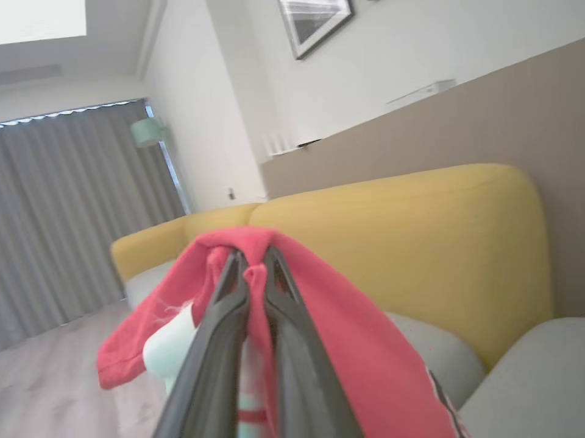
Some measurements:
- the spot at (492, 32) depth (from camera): 0.96m
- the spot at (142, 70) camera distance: 3.00m
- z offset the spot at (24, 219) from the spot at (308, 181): 0.98m
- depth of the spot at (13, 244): 2.49m
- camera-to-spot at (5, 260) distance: 2.44m
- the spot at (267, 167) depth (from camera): 1.82m
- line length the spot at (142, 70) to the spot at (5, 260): 2.34m
